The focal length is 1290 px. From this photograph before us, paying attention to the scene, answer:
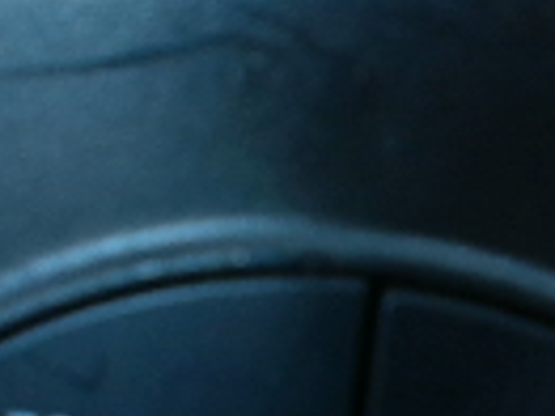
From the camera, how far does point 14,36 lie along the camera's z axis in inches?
2.43

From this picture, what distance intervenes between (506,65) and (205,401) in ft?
0.071

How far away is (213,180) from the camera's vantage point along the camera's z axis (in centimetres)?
6.3

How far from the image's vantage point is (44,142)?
0.205 ft

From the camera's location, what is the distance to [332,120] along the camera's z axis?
0.203 ft

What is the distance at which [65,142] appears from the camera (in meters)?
0.063

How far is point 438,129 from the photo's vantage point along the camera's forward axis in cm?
6.2

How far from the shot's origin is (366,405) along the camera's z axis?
0.064 metres

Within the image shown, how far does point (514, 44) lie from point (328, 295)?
0.015 meters

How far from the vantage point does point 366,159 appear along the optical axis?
0.062 m

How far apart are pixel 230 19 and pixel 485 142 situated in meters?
0.013

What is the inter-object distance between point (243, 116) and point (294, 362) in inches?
0.48

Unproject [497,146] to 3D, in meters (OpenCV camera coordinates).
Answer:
(0.010, -0.003, 0.062)

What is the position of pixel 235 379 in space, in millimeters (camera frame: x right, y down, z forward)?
(-2, 8, 64)

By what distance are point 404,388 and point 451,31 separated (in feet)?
0.057

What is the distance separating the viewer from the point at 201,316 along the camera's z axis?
6.3 cm

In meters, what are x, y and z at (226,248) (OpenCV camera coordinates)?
(-0.002, 0.002, 0.063)
